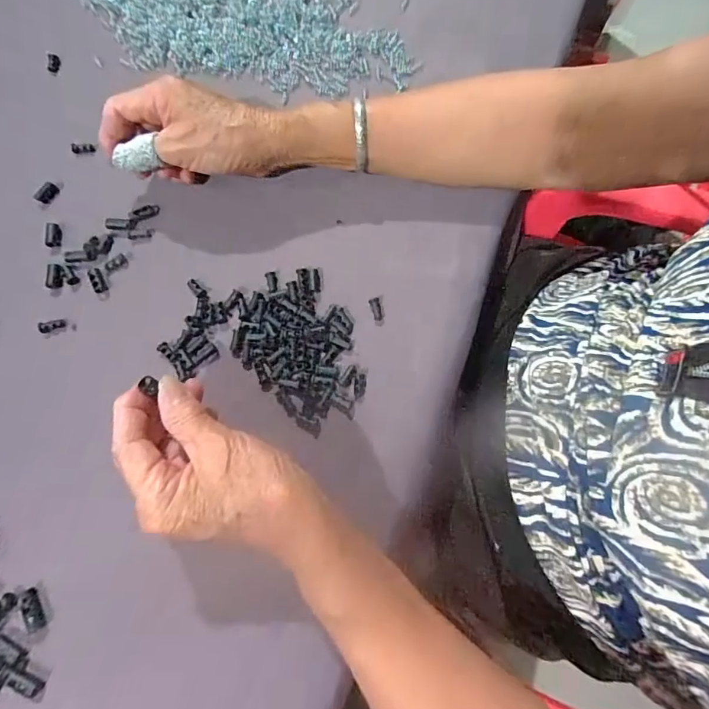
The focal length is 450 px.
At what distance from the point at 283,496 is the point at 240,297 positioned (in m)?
0.159

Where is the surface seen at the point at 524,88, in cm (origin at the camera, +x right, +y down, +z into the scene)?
(12.3, -19.2, 30.0)

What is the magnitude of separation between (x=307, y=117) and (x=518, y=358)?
0.771ft

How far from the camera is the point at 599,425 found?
26.9cm

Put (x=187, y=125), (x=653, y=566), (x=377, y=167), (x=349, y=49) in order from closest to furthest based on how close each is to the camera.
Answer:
1. (x=653, y=566)
2. (x=187, y=125)
3. (x=377, y=167)
4. (x=349, y=49)

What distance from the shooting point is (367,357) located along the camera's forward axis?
36.9 cm

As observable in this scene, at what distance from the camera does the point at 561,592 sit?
0.315 metres

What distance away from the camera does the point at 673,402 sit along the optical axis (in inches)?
8.76

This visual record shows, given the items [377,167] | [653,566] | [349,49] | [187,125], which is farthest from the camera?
[349,49]

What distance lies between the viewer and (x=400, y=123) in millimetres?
317

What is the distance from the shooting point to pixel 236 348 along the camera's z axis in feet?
1.105

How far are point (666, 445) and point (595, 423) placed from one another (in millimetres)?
53

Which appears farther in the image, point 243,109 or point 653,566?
point 243,109

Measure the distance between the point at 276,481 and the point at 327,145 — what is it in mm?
231

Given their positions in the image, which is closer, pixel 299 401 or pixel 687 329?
pixel 687 329

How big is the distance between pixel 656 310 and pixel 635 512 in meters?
0.117

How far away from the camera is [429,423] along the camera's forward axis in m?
0.365

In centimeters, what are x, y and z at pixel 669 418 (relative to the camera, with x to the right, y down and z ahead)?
(15.9, 3.1, 22.3)

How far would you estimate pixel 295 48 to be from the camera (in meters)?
0.394

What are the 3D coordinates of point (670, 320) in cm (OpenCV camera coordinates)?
(18.0, -2.0, 24.6)

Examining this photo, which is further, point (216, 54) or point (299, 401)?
point (216, 54)

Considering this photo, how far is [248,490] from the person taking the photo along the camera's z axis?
24.9cm

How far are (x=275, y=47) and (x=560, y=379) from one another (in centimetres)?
38.2
